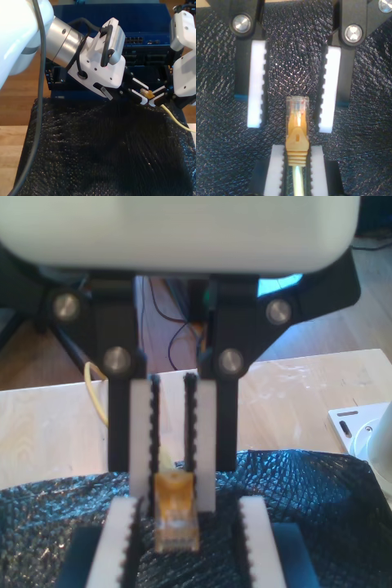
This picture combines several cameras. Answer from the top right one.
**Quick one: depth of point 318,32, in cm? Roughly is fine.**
50 cm

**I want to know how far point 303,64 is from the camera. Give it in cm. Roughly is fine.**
48 cm

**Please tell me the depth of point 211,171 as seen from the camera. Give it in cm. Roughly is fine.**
42 cm

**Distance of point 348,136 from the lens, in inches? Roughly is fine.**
17 in

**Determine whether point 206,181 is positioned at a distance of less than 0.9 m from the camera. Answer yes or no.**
yes

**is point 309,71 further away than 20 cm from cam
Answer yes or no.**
yes

